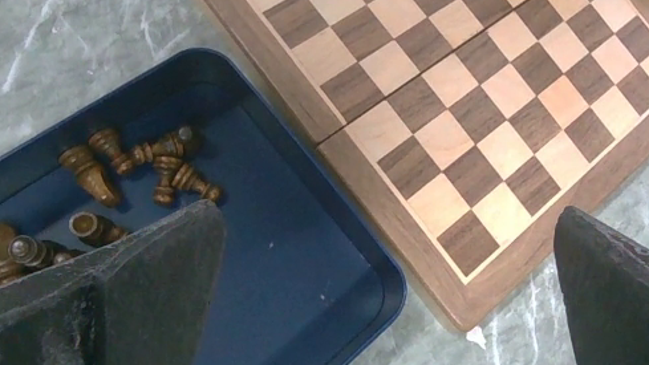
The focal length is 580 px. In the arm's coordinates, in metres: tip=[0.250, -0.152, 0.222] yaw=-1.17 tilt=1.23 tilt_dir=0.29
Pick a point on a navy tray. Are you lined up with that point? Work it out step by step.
Navy tray: at (311, 291)
Spot straight below the gripper: (297, 282)
Gap right in the image ≈ 0.008 m
Gap up in the image ≈ -0.004 m
Image right, in the arm's axes = (cos(yaw), sin(yaw)) = (cos(-1.17), sin(-1.17)) = (0.390, -0.921)
Image up, in the arm's axes = (-sin(yaw), cos(yaw)) = (0.921, 0.390)
Move = gap right * image right + gap up * image up = 0.008 * (0.390, -0.921) + (-0.004) * (0.921, 0.390) = (-0.001, -0.009) m
New position = tip + move = (0.250, -0.152) + (-0.001, -0.009) = (0.249, -0.161) m
Distance to move = sqrt((-0.001)^2 + (-0.009)^2) = 0.009 m
Lined up (within 0.02 m)? 0.009 < 0.02, so yes
